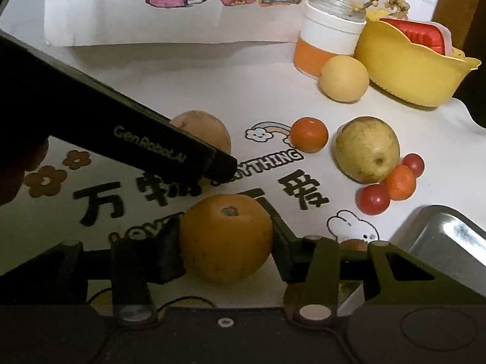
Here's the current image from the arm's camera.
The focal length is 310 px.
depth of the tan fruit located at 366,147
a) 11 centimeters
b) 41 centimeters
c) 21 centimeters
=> c
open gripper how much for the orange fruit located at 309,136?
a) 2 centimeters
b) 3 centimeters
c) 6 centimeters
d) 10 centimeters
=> b
